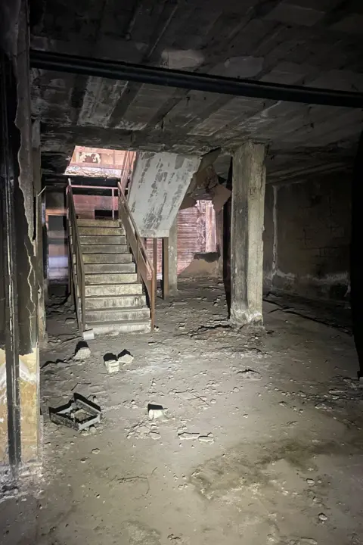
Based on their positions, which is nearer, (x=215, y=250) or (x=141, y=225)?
(x=141, y=225)

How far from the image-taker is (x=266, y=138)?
17.0 feet

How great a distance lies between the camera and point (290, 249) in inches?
363

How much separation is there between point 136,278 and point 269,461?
4.33m

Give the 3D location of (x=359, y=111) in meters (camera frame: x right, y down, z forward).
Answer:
(2.13, -1.92, 4.14)

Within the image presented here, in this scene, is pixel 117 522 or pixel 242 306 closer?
pixel 117 522

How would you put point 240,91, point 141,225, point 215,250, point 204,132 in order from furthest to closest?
point 215,250 → point 141,225 → point 204,132 → point 240,91

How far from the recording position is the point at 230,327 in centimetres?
572

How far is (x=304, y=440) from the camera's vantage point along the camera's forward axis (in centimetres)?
272

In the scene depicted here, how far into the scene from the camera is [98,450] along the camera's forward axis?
2.56m

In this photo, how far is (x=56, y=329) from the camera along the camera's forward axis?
5.63 meters

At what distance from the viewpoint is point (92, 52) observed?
2.77 m

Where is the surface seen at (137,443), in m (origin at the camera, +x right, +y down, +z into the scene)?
(-0.34, 1.31, 2.65)

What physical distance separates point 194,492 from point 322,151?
18.6 ft

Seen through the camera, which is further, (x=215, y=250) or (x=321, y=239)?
(x=215, y=250)

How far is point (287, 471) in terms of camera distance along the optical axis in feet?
7.73

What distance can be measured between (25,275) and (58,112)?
111 inches

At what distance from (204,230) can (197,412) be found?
36.3 feet

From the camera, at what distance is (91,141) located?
5.45 metres

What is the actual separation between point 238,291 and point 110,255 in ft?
8.48

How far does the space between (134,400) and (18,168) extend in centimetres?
230

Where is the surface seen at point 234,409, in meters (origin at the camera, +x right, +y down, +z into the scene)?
(0.49, 1.26, 3.19)

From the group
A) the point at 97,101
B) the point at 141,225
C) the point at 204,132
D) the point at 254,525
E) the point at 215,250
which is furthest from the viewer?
the point at 215,250
